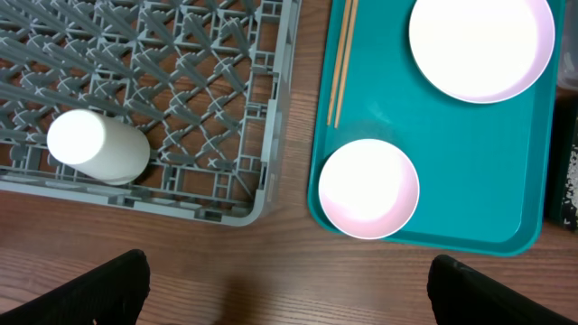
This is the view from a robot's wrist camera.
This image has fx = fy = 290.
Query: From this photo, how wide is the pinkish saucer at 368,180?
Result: 0.119 m or so.
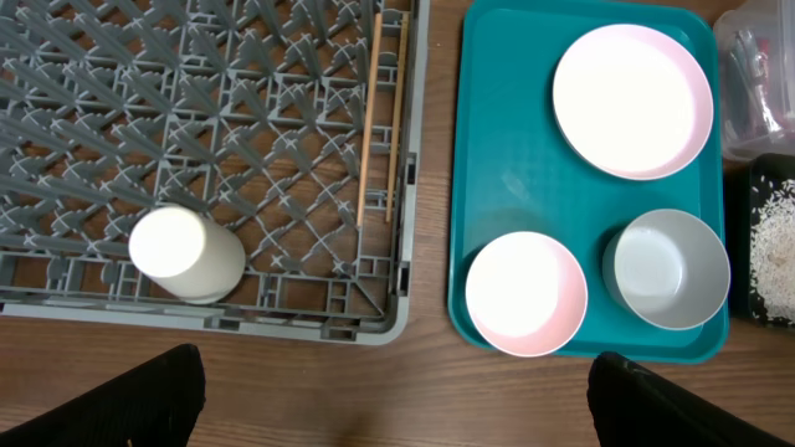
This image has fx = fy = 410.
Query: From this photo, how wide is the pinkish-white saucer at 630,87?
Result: 0.186 m or so.
